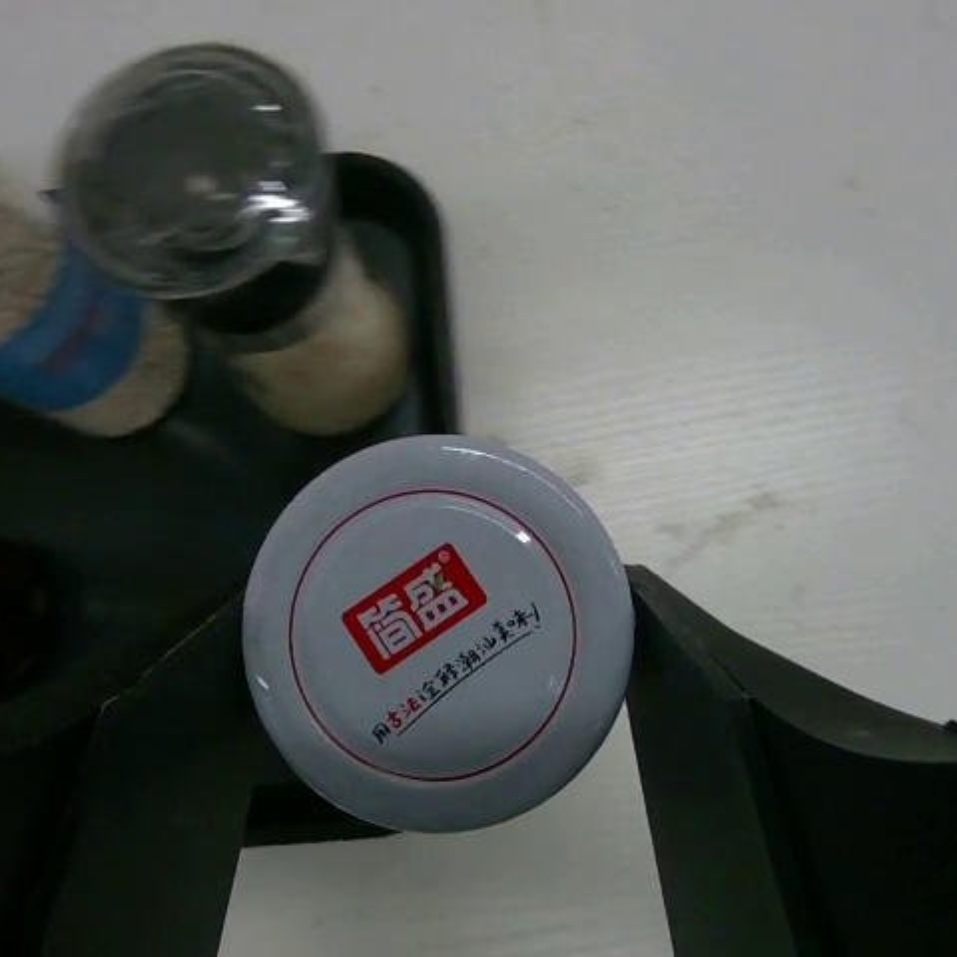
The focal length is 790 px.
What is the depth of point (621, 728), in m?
0.269
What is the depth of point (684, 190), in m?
0.303
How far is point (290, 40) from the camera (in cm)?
33.0
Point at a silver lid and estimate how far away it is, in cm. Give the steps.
Location: (194, 164)
Endpoints: (62, 199), (319, 143)
Size in the image = sqrt((319 - 62)^2 + (199 - 143)^2) = 263 px
True size: about 5.8 cm
Distance = focal length * true size / size in the image = 790 * 5.8 / 263 = 17.4 cm
